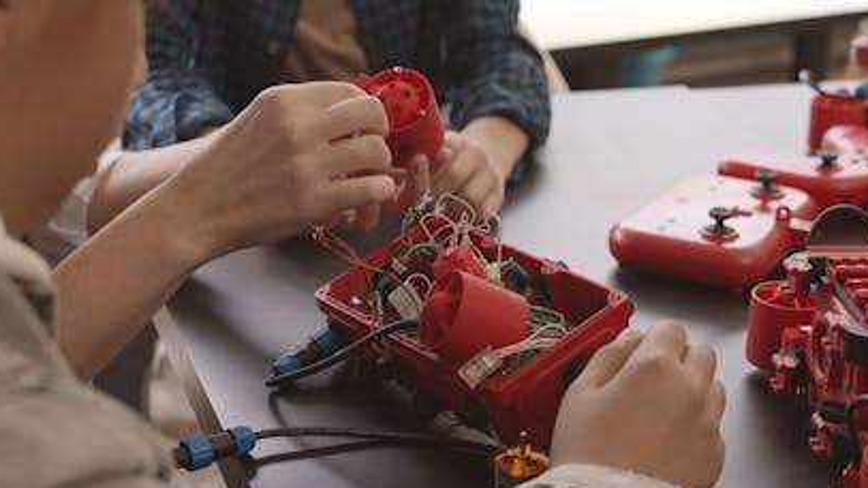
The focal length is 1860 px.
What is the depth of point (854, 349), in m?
1.061
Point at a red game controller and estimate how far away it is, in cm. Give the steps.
Pixel: (715, 230)
Edge pixels: (610, 247), (817, 212)
Size in pixels = √((817 − 610)² + (247 − 212)²) = 210 px
Physical size ≈ 15.0 cm
Distance = focal length × physical size ÷ size in pixels = 1860 × 15.0 ÷ 210 = 132.9 cm
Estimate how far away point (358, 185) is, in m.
1.247
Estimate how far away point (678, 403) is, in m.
1.054
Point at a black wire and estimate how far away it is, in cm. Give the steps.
Pixel: (381, 437)
Edge pixels: (259, 431), (501, 448)
Size in pixels = √((501 − 259)² + (448 − 431)²) = 243 px
Physical size ≈ 14.8 cm
Distance = focal length × physical size ÷ size in pixels = 1860 × 14.8 ÷ 243 = 113.3 cm
